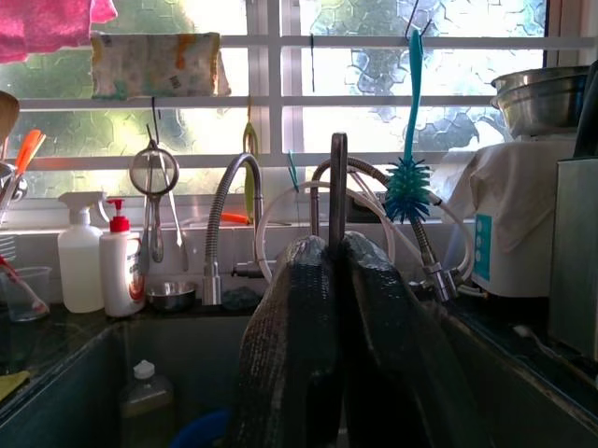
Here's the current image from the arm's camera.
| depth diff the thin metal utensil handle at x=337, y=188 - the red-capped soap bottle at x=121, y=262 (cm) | -48.1 |
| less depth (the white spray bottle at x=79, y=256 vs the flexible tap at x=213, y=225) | flexible tap |
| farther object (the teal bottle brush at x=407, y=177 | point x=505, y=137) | point x=505, y=137 |
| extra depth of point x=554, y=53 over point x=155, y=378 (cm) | 13.6 |
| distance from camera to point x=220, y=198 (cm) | 46.2 |
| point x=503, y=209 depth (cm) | 52.5 |
